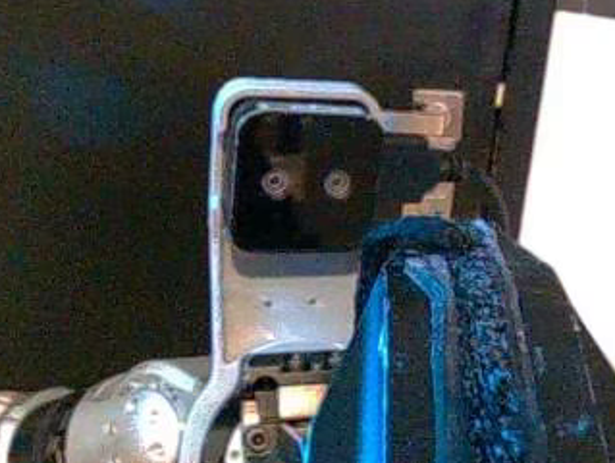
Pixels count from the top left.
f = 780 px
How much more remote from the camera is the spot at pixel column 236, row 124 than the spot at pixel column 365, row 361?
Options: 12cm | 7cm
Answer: 12cm
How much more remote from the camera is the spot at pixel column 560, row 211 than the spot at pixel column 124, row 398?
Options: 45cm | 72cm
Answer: 45cm
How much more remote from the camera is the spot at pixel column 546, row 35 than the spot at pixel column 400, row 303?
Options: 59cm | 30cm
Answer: 59cm
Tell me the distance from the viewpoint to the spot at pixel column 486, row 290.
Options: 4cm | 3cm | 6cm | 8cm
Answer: 8cm
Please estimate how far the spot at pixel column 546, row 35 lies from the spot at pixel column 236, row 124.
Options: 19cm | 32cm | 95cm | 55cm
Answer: 55cm
